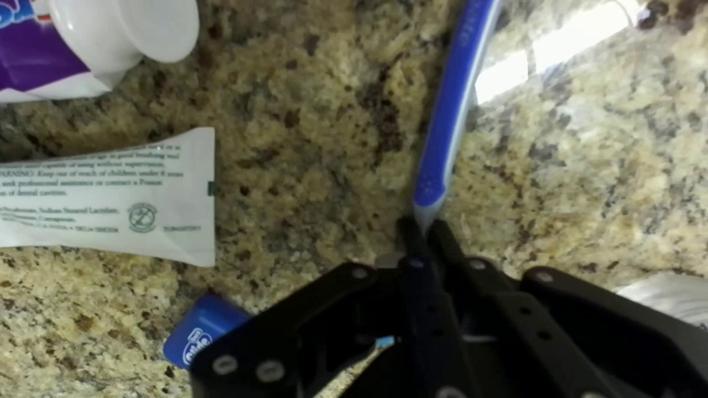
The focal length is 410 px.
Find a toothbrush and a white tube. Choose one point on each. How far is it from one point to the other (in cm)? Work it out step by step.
Toothbrush: at (455, 110), depth: about 14.2 cm
White tube: at (111, 202), depth: about 14.2 cm
Gap across the image: about 12.4 cm
Depth gap = 14.2 - 14.2 = 0.0 cm
Distance = sqrt(gap across the image^2 + depth gap^2) = sqrt(12.4^2 + 0.0^2) = 12.4 cm
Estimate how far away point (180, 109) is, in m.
0.16
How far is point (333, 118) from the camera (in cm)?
15.5
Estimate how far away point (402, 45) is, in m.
0.14
